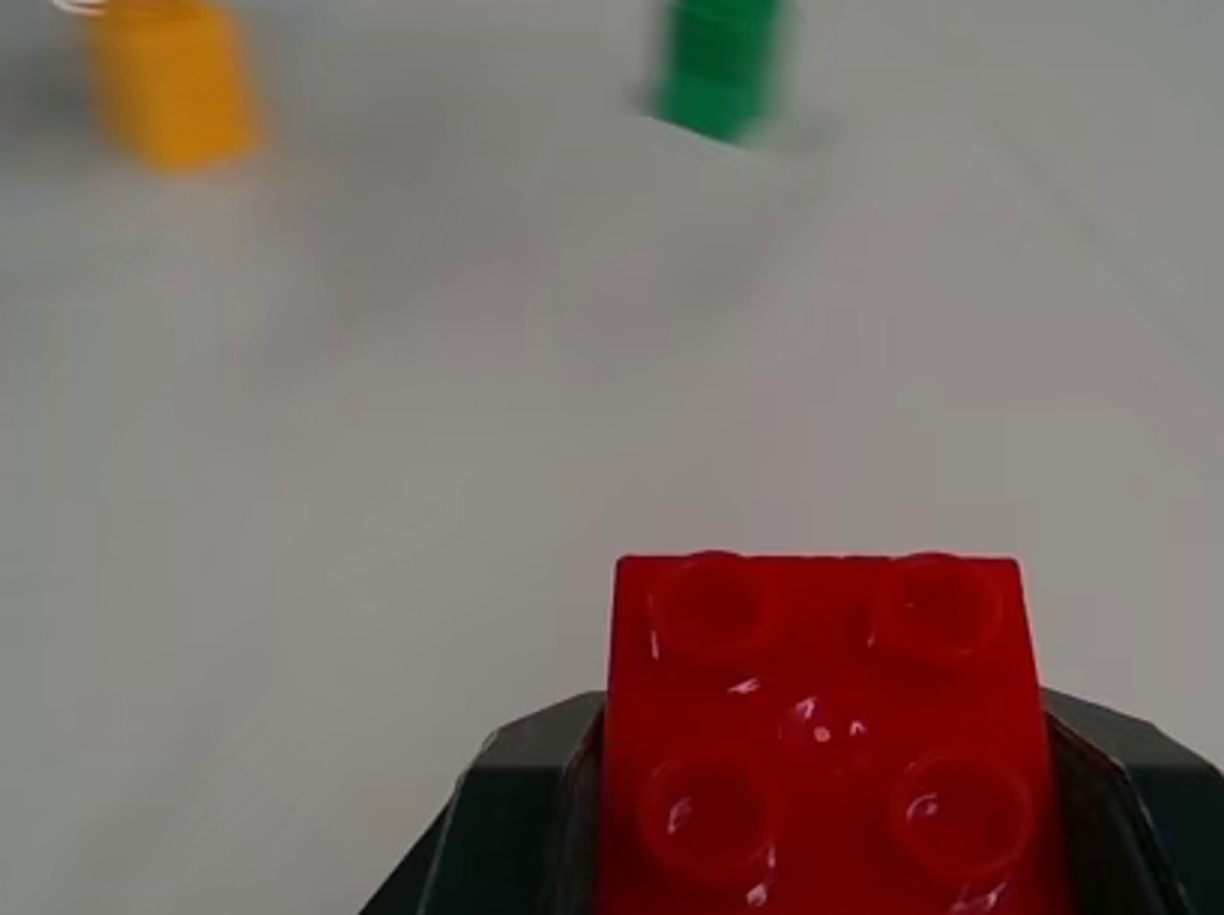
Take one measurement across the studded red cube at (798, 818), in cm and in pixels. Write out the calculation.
Real size ~ 3.1 cm
Edge pixels: (603, 817), (1061, 821)
Size in pixels = sqrt((1061 - 603)**2 + (821 - 817)**2) = 458 px
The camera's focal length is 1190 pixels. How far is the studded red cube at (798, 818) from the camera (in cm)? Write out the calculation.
Depth = focal length * real size / size in pixels = 1190 * 3.1 / 458 = 8.1 cm
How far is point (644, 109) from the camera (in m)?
0.378
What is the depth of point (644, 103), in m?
0.381
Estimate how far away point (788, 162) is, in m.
0.371
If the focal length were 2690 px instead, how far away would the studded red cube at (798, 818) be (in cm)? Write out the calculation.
Depth = focal length * real size / size in pixels = 2690 * 3.1 / 458 = 18.2 cm
